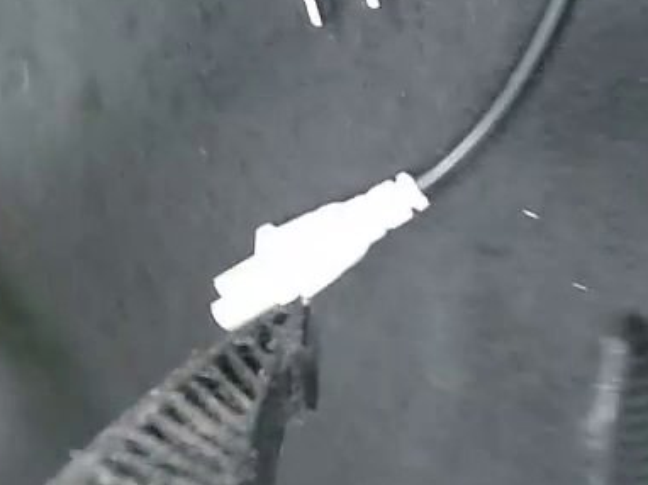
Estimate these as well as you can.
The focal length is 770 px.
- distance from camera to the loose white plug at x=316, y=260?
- Around 0.185 m.
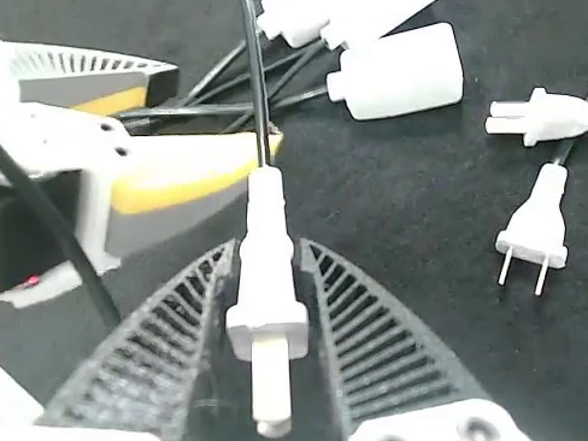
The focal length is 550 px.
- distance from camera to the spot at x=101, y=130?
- Around 0.141 m.
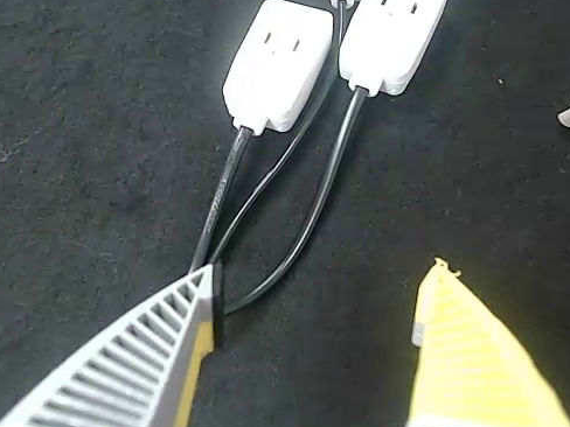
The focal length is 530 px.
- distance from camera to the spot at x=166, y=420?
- Around 0.089 m.
